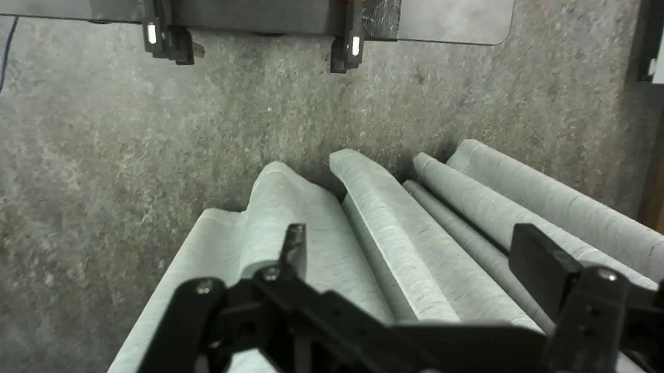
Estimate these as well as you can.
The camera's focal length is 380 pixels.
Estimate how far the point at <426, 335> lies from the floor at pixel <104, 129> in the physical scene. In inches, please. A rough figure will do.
52
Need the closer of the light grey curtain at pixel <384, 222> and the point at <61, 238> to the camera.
light grey curtain at pixel <384, 222>
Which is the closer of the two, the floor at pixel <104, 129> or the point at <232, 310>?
point at <232, 310>
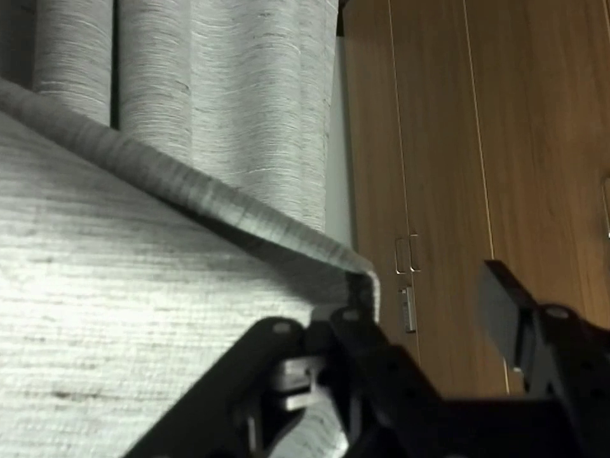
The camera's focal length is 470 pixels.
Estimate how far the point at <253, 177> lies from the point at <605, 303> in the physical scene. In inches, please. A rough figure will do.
25
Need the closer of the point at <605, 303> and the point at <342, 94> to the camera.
point at <605, 303>
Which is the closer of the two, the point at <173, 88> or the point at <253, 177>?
point at <173, 88>
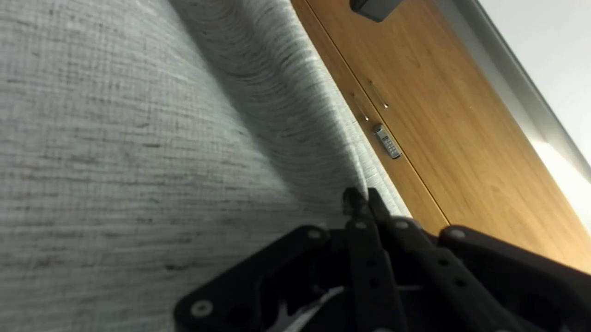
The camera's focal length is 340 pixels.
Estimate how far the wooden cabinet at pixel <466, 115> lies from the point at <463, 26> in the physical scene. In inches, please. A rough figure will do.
11
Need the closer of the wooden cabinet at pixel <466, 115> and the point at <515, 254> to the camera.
point at <515, 254>
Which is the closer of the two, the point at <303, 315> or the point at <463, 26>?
point at <303, 315>
